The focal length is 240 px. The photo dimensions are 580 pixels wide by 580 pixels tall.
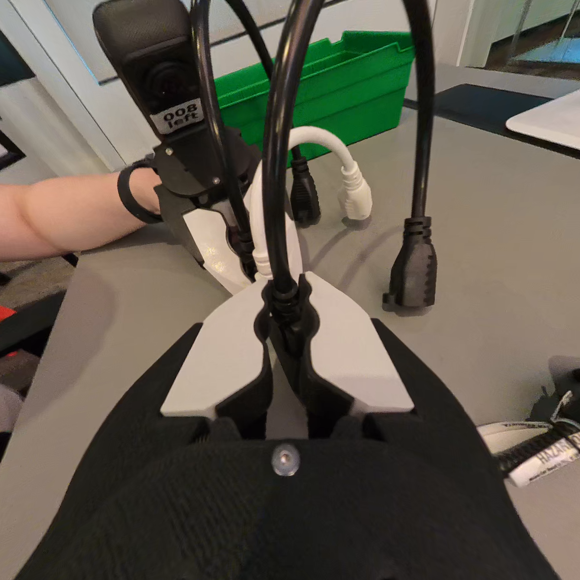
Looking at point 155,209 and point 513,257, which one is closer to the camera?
point 513,257

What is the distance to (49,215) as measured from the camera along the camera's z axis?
1.004 feet

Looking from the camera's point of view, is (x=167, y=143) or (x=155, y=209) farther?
(x=155, y=209)

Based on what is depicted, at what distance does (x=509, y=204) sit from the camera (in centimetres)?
23.4

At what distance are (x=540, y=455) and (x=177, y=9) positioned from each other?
25.7 cm

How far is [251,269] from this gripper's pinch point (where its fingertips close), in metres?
0.051

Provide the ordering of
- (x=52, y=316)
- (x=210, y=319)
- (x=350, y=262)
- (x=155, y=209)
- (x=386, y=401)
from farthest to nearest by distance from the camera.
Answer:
(x=52, y=316)
(x=155, y=209)
(x=350, y=262)
(x=210, y=319)
(x=386, y=401)

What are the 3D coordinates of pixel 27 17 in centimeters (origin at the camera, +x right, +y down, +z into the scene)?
(-174.7, -182.0, 162.3)

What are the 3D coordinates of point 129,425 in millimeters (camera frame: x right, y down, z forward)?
(-40, 34, 60)

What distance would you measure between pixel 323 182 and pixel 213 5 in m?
2.711

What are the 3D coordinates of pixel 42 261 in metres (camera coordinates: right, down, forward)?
(-1.896, -0.217, 1.866)

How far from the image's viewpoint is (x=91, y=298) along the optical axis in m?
0.285

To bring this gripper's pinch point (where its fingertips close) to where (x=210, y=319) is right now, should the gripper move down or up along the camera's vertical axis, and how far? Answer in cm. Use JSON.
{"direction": "down", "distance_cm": 1.8}

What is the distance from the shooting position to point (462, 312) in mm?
179

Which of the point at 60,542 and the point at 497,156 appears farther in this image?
the point at 497,156

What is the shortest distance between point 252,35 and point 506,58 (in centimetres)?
385.8

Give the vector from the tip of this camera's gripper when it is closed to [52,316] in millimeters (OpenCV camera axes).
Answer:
(-420, 53, 287)

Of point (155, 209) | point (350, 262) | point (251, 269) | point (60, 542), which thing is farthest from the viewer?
point (155, 209)

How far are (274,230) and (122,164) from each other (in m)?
2.867

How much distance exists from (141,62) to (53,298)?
536 millimetres

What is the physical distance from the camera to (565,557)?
103mm

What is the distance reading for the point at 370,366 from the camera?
0.248 ft

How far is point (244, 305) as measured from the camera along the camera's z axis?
10.3 cm

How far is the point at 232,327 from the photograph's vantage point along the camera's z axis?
91mm

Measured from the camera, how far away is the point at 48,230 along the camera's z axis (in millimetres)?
315

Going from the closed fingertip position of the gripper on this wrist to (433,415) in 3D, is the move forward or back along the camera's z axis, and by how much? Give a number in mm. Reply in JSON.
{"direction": "back", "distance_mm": 83}

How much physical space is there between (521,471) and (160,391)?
0.485 feet
